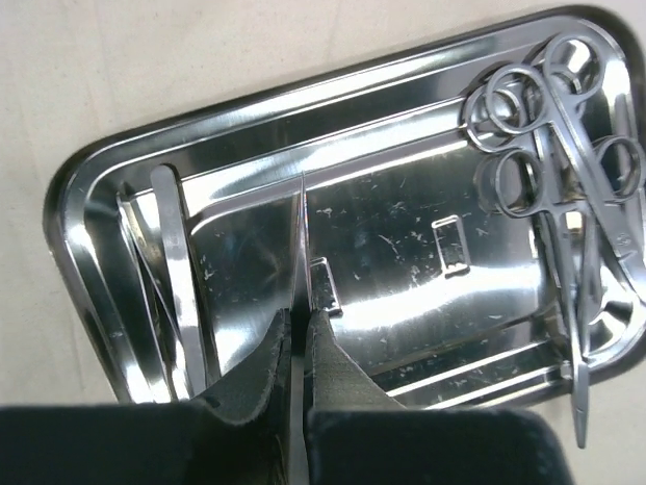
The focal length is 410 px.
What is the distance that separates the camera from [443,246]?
17.7cm

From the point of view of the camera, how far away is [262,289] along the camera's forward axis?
0.173 metres

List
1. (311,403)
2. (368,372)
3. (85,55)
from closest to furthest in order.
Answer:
(311,403)
(85,55)
(368,372)

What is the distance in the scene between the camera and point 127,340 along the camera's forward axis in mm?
169

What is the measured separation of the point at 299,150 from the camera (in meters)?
0.165

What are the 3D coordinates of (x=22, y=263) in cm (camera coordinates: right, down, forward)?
(-12.1, 0.9, 16.3)

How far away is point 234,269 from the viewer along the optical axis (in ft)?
0.558

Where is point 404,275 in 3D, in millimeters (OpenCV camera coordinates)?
(36, 14, 178)

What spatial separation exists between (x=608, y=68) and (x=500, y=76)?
4.7 centimetres

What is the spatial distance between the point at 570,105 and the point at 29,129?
8.50 inches

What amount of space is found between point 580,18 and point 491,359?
15.0 centimetres

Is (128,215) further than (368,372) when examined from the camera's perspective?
No

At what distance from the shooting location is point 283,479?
6.9 cm

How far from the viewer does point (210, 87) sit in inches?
6.24

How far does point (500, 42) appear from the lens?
162mm

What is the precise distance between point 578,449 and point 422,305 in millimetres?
117

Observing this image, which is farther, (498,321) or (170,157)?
(498,321)

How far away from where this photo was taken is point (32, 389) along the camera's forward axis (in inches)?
6.75

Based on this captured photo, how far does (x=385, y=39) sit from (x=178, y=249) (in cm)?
11.9

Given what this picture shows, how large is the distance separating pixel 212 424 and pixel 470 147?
0.162m

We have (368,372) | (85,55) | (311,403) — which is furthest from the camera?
(368,372)

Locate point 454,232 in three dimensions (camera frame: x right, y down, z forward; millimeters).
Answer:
(57, -4, 176)

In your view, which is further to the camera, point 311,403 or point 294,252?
point 294,252
